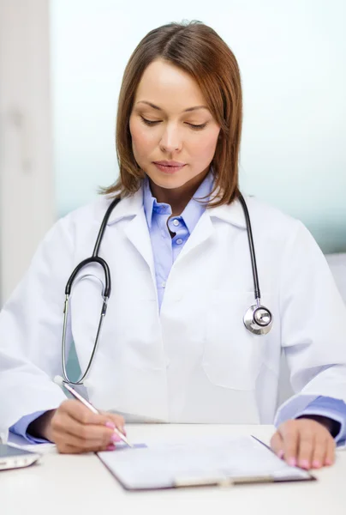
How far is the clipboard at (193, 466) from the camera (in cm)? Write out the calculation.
Edges: (119, 482), (308, 471)
Physical span ≈ 21.8 cm
Apparent span = √((308 - 119)² + (482 - 471)²) = 189 px
Focal length ≈ 1230 px
Depth = focal length × physical span / apparent span = 1230 × 21.8 / 189 = 141.9 cm
